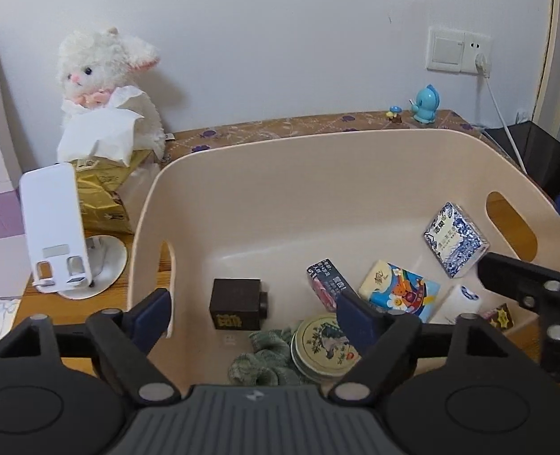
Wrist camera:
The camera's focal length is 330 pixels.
Guess how far the blue-and-white pack located at (456, 239) is from the lens. Reply in plain English.
The distance between the lens and the blue-and-white pack located at (456, 239) is 293 millimeters.
Which is closest to the camera between the white phone stand located at (56, 227) and the wall socket located at (458, 51)? Reply in plain English.
Checking the white phone stand located at (56, 227) against the wall socket located at (458, 51), the one with less depth is the white phone stand.
The tissue box located at (103, 187) or the blue figurine located at (425, 105), farther from camera? Reply in plain English.
Between the tissue box located at (103, 187) and the blue figurine located at (425, 105), the greater distance from the camera belongs to the blue figurine.
Given 200 millimeters, is the white plush lamb located at (107, 80) nearer the camera than that? Reply YES or NO.
NO.
Give me the direct distance from the tissue box located at (103, 187) to the white plush lamb located at (107, 80). Reply in plain English.
The white plush lamb located at (107, 80) lies at a distance from the tissue box located at (103, 187) of about 163 millimeters.
Give me the range from the camera to the beige plastic basket located at (299, 174). Reply in plain English.
Along the camera's viewing axis, the beige plastic basket located at (299, 174) is 291 millimeters out.
In terms of distance to the camera, which is greater: the dark brown box located at (237, 303) or pixel (365, 107)? Reply in plain English.
Of the dark brown box located at (237, 303) and pixel (365, 107), the more remote from the camera is pixel (365, 107).
